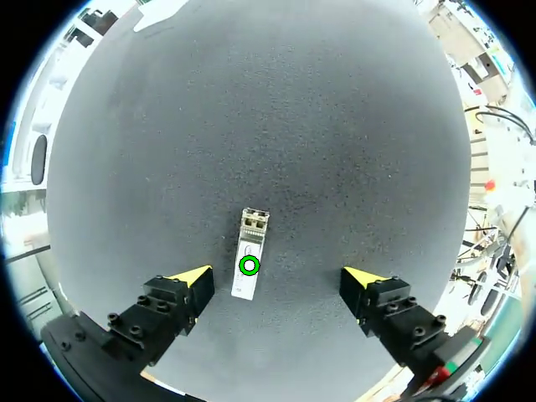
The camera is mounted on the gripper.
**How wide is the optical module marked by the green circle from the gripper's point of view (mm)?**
13 mm

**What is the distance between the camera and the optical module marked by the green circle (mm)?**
93 mm

